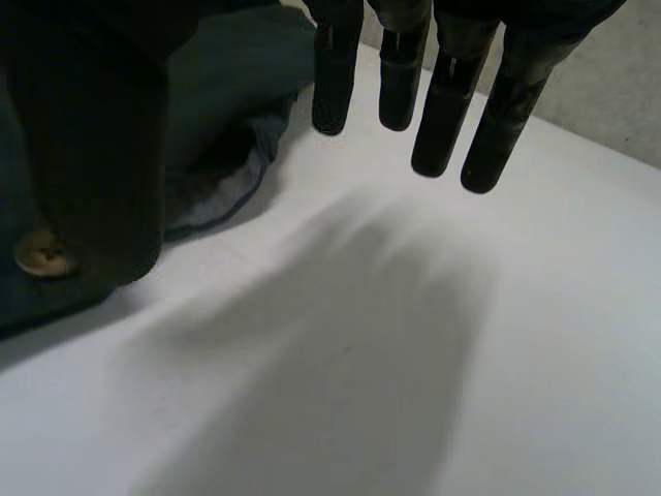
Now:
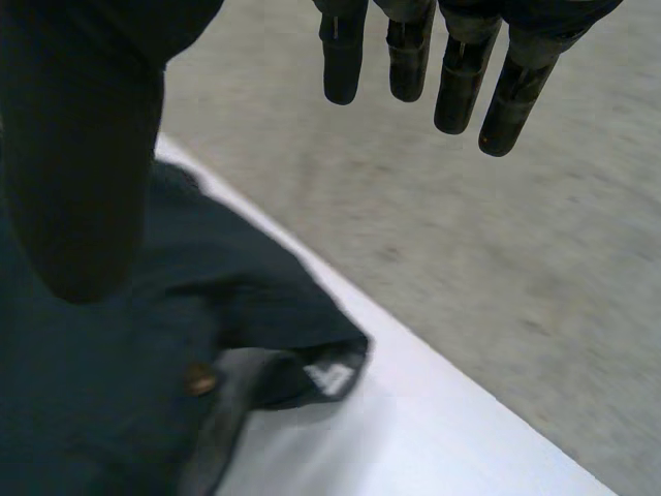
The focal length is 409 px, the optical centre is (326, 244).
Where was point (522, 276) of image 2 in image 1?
out of view
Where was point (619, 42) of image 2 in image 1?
out of view
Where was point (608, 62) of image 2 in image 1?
out of view
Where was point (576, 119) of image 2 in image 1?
out of view
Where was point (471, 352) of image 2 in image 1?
[618, 125]
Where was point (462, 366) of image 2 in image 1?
[608, 142]
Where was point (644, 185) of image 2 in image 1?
out of view
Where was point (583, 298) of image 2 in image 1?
out of view
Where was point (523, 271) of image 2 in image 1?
out of view
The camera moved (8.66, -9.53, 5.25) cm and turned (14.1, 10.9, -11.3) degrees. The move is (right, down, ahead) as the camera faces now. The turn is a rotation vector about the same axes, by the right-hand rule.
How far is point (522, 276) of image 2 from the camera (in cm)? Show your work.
Match in image 1: out of view, so can't triangulate
Estimated depth ≈ 51.5 cm
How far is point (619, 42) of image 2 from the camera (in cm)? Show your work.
Match in image 1: out of view, so can't triangulate
Estimated depth ≈ 44.9 cm
